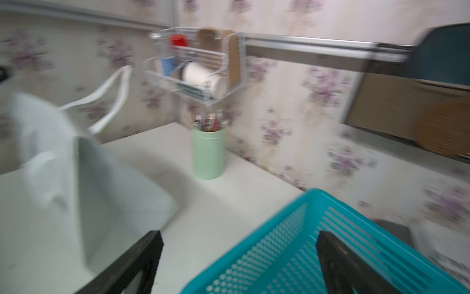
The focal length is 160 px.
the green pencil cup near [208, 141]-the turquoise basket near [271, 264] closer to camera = The turquoise basket
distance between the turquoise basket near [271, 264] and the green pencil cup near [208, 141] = 30.7 centimetres
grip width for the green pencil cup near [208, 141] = 9.9 centimetres
